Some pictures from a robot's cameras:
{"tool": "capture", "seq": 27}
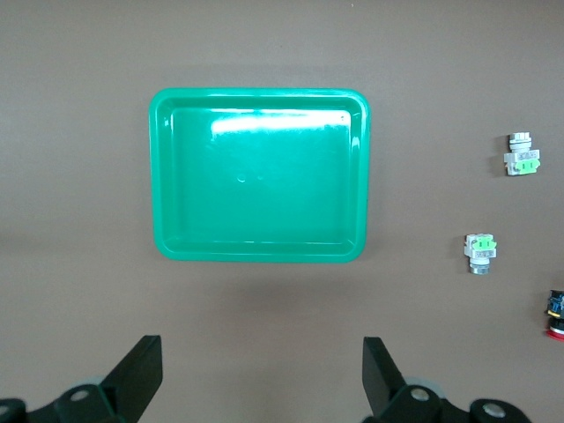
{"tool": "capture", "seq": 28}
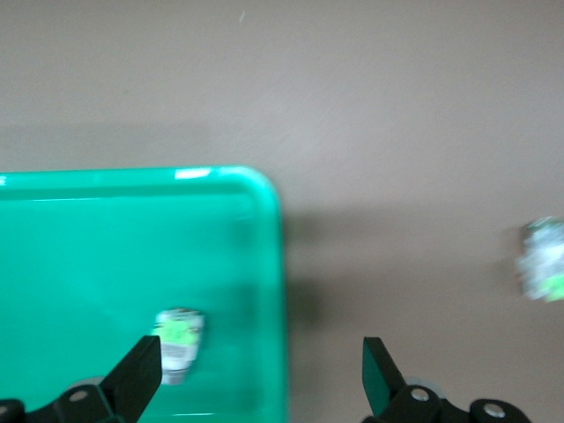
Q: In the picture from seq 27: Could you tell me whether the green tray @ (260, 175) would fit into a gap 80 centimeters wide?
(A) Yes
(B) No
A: A
